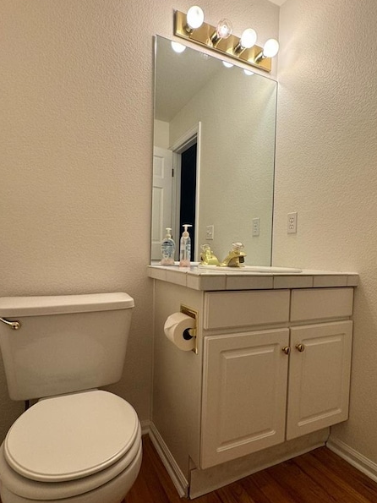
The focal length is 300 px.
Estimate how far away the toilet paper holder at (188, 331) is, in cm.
109.2
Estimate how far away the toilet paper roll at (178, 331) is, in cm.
107.8
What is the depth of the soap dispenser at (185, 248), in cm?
144.8
